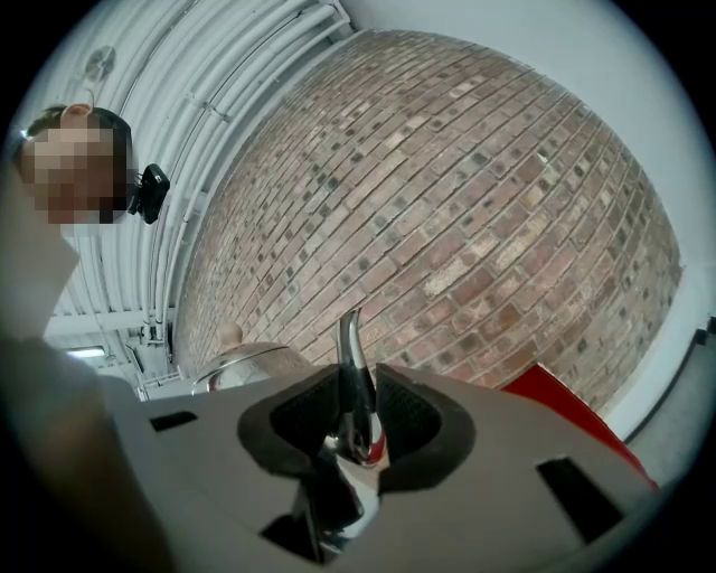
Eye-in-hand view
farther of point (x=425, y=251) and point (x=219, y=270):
point (x=219, y=270)
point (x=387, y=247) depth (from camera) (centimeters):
45.4
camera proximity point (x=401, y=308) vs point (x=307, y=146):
point (x=401, y=308)
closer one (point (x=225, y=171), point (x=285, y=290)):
point (x=285, y=290)
